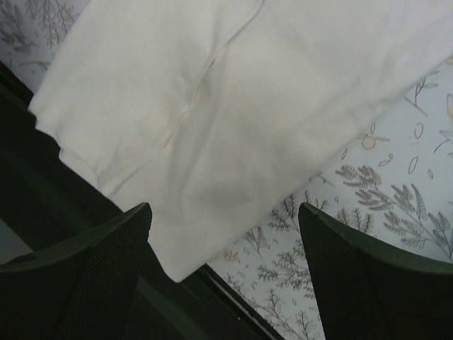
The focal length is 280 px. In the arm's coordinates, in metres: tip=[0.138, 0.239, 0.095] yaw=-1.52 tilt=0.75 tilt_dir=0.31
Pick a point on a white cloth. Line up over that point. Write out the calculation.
White cloth: pixel (304, 76)
Going straight down, the gripper lands at: (249, 180)
Gap right in the picture ≈ 0.041 m
Gap up in the picture ≈ 0.081 m
Picture right, in the arm's axes = (cos(yaw), sin(yaw)) = (cos(-1.52), sin(-1.52)) = (0.051, -0.999)
Picture up, in the arm's axes = (-sin(yaw), cos(yaw)) = (0.999, 0.051)
Move = gap right × picture right + gap up × picture up = 0.041 × (0.051, -0.999) + 0.081 × (0.999, 0.051) = (0.083, -0.037) m
Target = tip + move = (0.138, 0.239) + (0.083, -0.037) = (0.221, 0.202) m
Length of the move = √(0.083² + (-0.037)²) = 0.091 m
Lined up before the move (within 0.02 m)? 0.091 ≥ 0.02, so no
